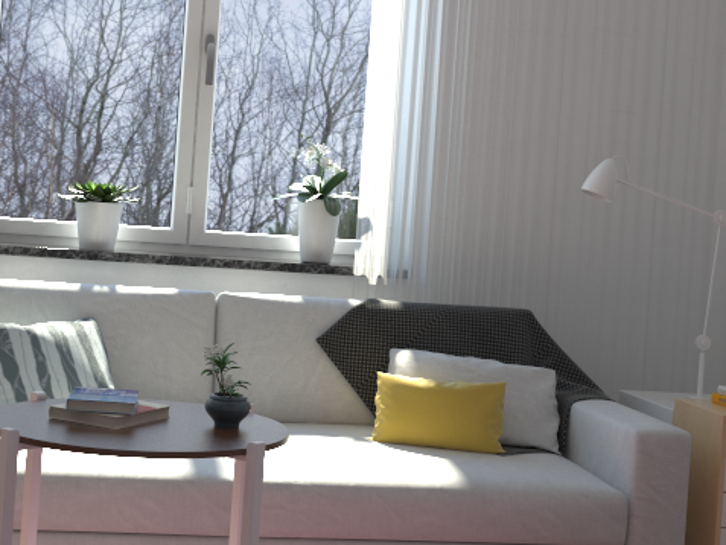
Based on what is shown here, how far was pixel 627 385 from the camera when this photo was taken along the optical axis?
480 cm

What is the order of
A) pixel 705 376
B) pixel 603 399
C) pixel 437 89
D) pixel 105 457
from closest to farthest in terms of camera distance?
pixel 105 457
pixel 603 399
pixel 437 89
pixel 705 376

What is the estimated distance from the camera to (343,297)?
15.2 feet

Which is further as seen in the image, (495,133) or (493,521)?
(495,133)

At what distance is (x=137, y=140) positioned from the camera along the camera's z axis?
15.5 feet

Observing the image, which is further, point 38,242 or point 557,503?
point 38,242

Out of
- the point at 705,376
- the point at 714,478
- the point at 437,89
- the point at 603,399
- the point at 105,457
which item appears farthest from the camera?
the point at 705,376

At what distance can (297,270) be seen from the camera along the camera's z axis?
15.0 ft

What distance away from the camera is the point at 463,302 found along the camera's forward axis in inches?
183

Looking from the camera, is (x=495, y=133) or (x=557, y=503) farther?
(x=495, y=133)

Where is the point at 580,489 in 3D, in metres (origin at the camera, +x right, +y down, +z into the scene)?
(0.58, 0.58, 3.68)

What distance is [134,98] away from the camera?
4.70 meters

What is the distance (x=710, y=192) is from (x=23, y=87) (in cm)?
244

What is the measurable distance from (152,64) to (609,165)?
1.63 metres

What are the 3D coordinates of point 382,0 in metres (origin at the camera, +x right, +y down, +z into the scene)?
(0.07, -0.92, 4.55)

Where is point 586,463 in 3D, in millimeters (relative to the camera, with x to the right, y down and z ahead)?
(645, 550, 3981)

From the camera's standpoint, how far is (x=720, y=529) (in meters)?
3.78

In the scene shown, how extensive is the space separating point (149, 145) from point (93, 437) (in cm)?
232

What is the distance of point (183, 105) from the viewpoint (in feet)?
15.4

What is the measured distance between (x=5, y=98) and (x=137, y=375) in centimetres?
119

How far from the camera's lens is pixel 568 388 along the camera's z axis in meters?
4.32

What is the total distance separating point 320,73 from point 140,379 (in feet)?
4.53

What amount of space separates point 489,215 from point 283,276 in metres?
0.74
